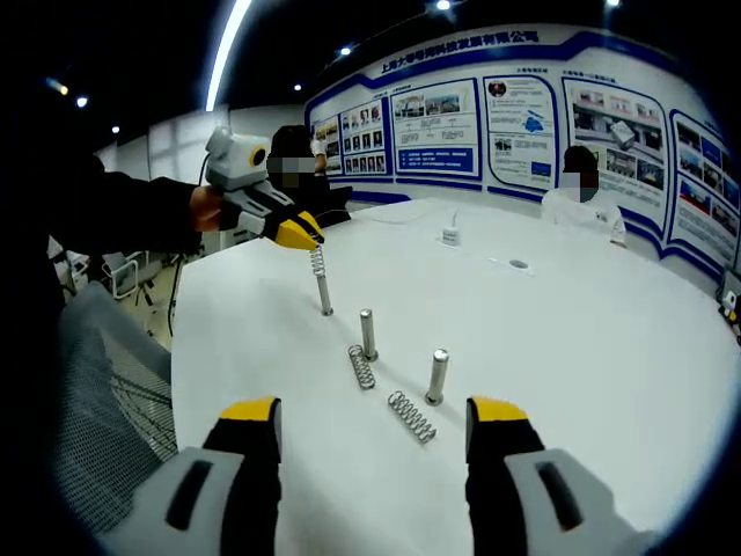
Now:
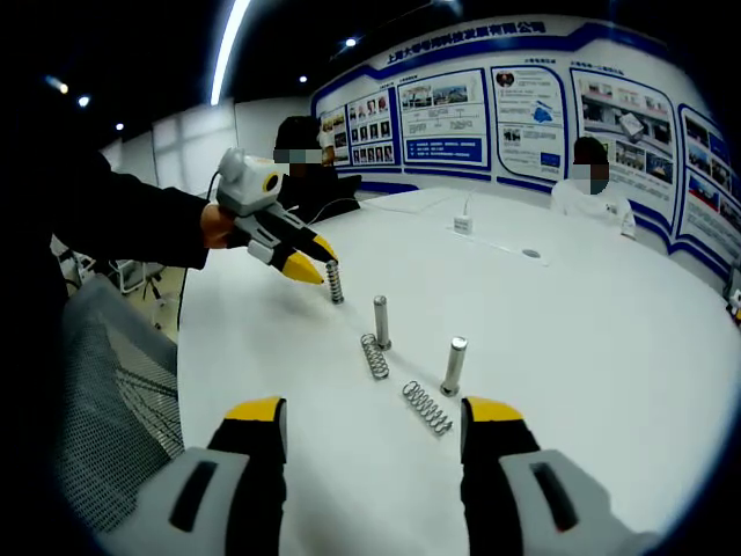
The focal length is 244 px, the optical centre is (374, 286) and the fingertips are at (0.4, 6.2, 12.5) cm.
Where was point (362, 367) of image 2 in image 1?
[350, 377]
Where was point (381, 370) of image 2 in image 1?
[367, 380]
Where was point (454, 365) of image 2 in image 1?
[437, 376]
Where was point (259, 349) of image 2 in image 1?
[251, 357]
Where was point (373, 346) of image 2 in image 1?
[360, 358]
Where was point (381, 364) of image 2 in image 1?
[368, 375]
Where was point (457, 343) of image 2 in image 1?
[440, 355]
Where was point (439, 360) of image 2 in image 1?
[423, 371]
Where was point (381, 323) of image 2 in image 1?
[367, 335]
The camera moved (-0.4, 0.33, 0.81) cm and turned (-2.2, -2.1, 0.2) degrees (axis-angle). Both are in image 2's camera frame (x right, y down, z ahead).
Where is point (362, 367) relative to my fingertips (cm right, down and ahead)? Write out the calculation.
Same point in image 1: (350, 377)
Lens distortion: small
Without the rotation = (350, 377) rotated by (2.2, 2.1, -0.2) degrees = (360, 366)
Parallax in x = 360 - 362 = -2 px, too small to triangulate
Depth by eye ~ 22.2 cm
Right of the camera ~ -1.1 cm
Down from the camera ~ 7.7 cm
From the fingertips = (right, down, depth) - fingertips = (-1.1, 7.7, 22.2) - (0.4, 6.2, 12.5) = (-1.5, 1.5, 9.7) cm
Between the fingers? no
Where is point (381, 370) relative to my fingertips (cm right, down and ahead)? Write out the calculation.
Same point in image 1: (367, 380)
Lens distortion: small
Without the rotation = (367, 380) rotated by (2.2, 2.1, -0.2) degrees = (376, 369)
Parallax in x = 376 - 381 = -5 px, too small to triangulate
Depth by eye ~ 21.0 cm
Right of the camera ~ 0.6 cm
Down from the camera ~ 7.5 cm
From the fingertips = (right, down, depth) - fingertips = (0.6, 7.5, 21.0) - (0.4, 6.2, 12.5) = (0.2, 1.3, 8.5) cm
Between the fingers? no
